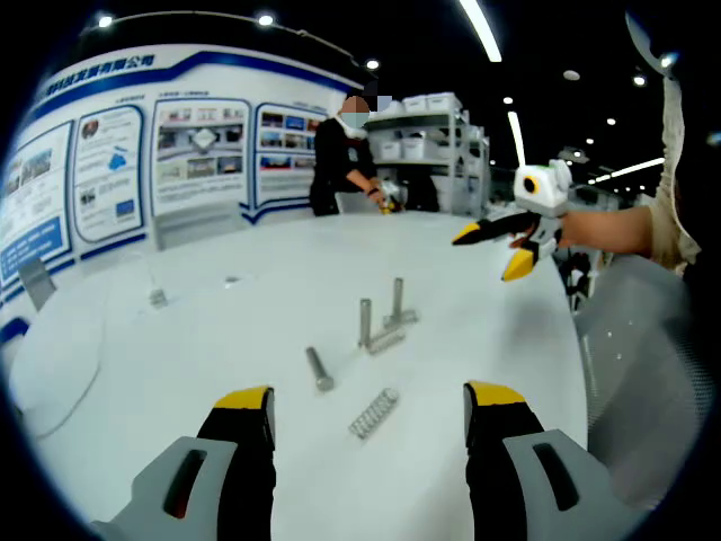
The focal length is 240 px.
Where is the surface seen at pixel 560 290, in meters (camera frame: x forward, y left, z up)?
(0.404, -0.440, -0.032)

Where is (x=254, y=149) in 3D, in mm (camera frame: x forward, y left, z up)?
(1838, 1030, 1182)

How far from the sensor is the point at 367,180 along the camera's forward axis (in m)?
1.39

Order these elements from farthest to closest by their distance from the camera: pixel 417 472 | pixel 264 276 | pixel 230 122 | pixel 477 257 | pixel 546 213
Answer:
pixel 230 122 → pixel 477 257 → pixel 264 276 → pixel 546 213 → pixel 417 472

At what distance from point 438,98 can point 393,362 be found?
8.842 ft

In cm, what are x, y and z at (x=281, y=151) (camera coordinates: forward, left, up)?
(206.5, 83.5, 124.6)

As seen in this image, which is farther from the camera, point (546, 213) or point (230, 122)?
point (230, 122)

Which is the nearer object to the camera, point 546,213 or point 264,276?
point 546,213

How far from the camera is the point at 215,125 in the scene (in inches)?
57.49

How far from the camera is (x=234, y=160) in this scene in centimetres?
173.7

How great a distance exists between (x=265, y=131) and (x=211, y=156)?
596 mm

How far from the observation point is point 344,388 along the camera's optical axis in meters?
0.20

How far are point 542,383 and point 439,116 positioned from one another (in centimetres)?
258.8

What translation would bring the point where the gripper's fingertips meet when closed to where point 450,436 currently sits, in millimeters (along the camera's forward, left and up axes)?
(34, -64, -69)

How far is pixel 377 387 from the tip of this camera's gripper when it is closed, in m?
0.10

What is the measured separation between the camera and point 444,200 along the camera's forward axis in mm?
2290

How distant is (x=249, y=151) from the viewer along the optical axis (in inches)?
71.36

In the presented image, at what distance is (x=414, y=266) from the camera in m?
0.53

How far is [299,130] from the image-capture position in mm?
2132

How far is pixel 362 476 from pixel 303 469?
0.04m

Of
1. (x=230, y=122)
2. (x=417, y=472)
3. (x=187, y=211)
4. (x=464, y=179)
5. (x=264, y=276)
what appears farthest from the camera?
(x=464, y=179)

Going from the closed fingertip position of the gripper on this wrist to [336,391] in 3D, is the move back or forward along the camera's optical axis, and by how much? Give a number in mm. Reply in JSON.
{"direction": "forward", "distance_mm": 85}

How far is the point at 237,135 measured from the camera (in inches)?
65.07

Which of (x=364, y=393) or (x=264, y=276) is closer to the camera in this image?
(x=364, y=393)

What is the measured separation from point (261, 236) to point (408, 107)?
7.808 feet

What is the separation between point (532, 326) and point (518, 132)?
5.48 metres

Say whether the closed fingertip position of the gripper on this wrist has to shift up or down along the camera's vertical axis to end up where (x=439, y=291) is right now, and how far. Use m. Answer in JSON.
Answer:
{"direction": "up", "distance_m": 0.031}
